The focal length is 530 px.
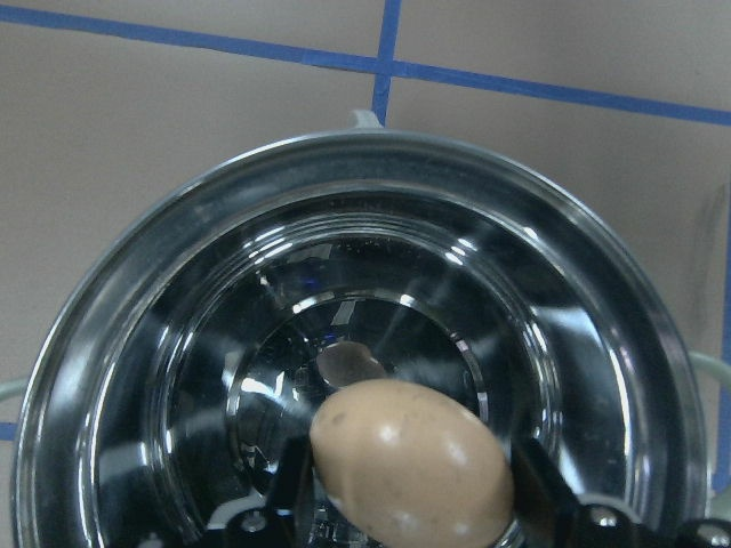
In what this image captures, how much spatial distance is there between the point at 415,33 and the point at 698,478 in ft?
0.932

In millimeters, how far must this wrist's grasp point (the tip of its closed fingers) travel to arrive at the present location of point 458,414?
23

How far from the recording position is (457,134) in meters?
0.334

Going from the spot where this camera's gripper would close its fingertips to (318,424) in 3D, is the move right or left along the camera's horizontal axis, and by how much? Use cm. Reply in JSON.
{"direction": "left", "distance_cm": 2.9}

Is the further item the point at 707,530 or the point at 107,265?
the point at 107,265

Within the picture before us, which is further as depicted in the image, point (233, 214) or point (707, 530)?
point (233, 214)

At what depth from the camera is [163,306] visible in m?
0.208

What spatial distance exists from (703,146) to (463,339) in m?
0.216

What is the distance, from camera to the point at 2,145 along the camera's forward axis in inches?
12.07

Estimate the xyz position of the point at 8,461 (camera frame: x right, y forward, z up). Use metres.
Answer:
(-0.207, 0.300, -0.108)

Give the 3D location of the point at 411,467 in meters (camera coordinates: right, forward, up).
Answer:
(0.012, 0.156, -0.058)

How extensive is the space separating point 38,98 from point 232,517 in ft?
0.989

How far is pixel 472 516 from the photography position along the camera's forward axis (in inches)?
5.84

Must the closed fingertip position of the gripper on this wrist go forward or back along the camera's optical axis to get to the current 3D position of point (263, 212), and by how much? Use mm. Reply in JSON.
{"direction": "forward", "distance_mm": 43}

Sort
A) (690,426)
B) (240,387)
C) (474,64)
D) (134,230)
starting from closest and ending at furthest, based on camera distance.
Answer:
(134,230), (690,426), (240,387), (474,64)

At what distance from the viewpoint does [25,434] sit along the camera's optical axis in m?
0.184

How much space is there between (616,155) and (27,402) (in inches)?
13.55

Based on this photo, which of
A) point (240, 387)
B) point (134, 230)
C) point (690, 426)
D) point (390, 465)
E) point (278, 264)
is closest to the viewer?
point (390, 465)

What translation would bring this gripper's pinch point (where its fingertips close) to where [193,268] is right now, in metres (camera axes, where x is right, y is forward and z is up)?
(-0.079, 0.041, 0.060)

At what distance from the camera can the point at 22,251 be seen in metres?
0.304

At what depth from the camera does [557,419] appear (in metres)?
0.256

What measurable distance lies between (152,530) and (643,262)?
315 mm

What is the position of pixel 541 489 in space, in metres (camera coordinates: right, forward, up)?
(0.040, 0.125, -0.051)

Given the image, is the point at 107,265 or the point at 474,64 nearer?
the point at 107,265

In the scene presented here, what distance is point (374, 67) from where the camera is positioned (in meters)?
0.331

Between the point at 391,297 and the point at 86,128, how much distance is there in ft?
0.676

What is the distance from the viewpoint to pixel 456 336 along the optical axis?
29.6 cm
